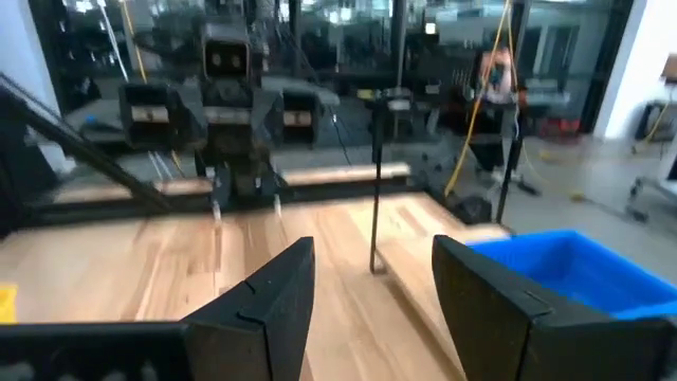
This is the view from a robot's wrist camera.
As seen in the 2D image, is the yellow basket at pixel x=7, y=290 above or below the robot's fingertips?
Below.

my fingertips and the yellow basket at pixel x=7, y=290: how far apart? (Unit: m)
0.418 m.

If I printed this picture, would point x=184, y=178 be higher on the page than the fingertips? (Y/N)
Y.

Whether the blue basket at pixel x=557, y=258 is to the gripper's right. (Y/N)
Y.

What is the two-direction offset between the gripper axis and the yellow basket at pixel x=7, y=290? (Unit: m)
Left: 0.343 m, down: 0.153 m.

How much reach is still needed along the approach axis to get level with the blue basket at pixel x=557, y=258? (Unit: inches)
8.3 in.

